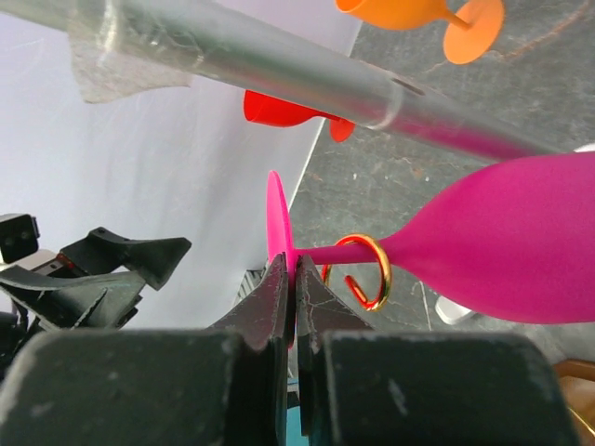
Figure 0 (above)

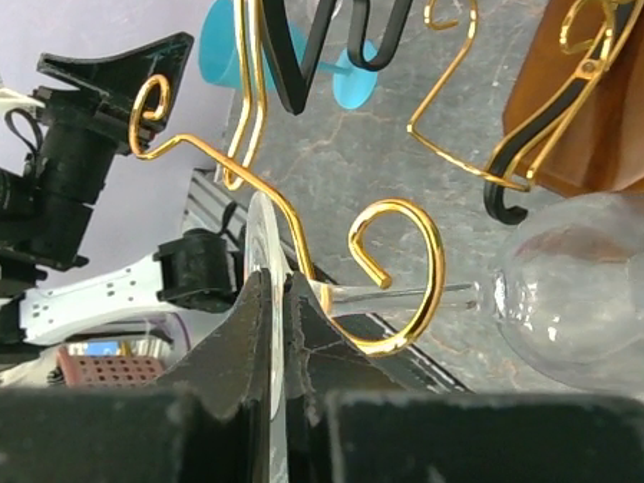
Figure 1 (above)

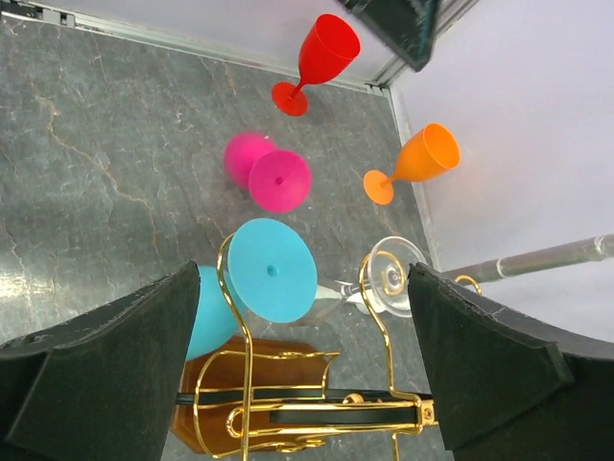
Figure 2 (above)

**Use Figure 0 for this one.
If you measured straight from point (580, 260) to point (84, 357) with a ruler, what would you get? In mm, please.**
155 millimeters.

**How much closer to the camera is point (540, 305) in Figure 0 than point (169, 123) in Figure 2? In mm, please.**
433 millimeters.

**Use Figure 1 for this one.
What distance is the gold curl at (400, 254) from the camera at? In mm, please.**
537 millimeters.

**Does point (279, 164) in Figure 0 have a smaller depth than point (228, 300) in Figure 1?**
Nope.

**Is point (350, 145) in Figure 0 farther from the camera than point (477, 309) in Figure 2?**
Yep.

